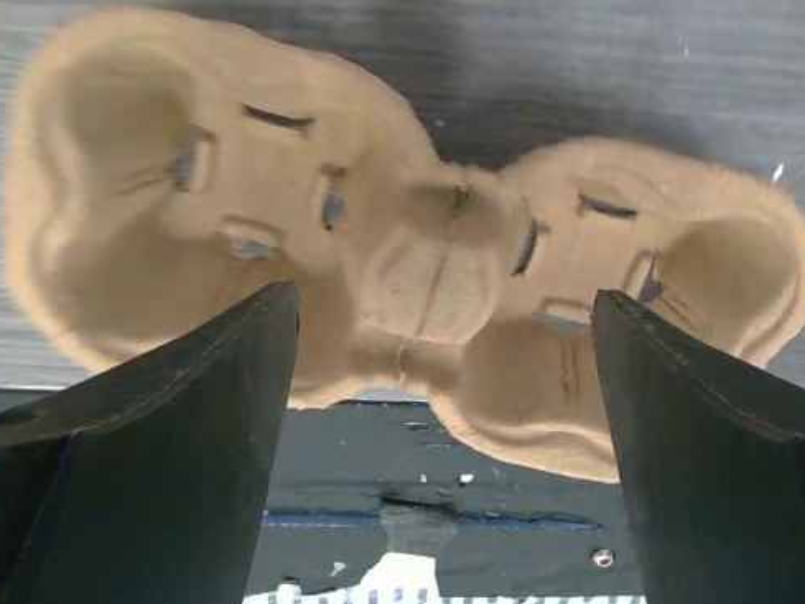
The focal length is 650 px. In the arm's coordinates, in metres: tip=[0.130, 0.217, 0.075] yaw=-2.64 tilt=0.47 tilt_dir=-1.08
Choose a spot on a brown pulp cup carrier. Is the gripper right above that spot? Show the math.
Brown pulp cup carrier: pixel (198, 163)
Spot straight below the gripper: (444, 273)
Gap right in the image ≈ -0.076 m
Gap up in the image ≈ 0.017 m
Image right, in the arm's axes = (cos(yaw), sin(yaw)) = (cos(-2.64), sin(-2.64)) = (-0.877, -0.481)
Image up, in the arm's axes = (-sin(yaw), cos(yaw)) = (0.481, -0.877)
Move = gap right × image right + gap up × image up = -0.076 × (-0.877, -0.481) + 0.017 × (0.481, -0.877) = (0.075, 0.022) m
Target = tip + move = (0.130, 0.217) + (0.075, 0.022) = (0.205, 0.239) m
Distance to move = √(0.075² + 0.022²) = 0.078 m
Lined up (within 0.02 m)? 0.078 ≥ 0.02, so no
